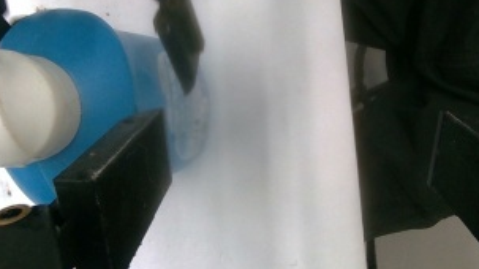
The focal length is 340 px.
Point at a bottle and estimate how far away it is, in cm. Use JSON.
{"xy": [32, 97], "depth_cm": 9.5}
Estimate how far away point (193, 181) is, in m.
0.287
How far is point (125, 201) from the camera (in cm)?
7.7
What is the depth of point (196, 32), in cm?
15.4
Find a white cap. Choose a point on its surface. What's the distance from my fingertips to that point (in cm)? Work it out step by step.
Where the fingertips would meet: at (294, 140), depth ≈ 11.4 cm
White cap: at (3, 94), depth ≈ 8.9 cm
Forward = object depth - fingertip depth = 8.9 - 11.4 = -2.5 cm
Right of the fingertips ≈ -7.8 cm
Down from the fingertips ≈ -1.4 cm
Distance = √(forward² + right² + down²) = √((-2.5)² + (-7.8)² + (-1.4)²) = 8.3 cm
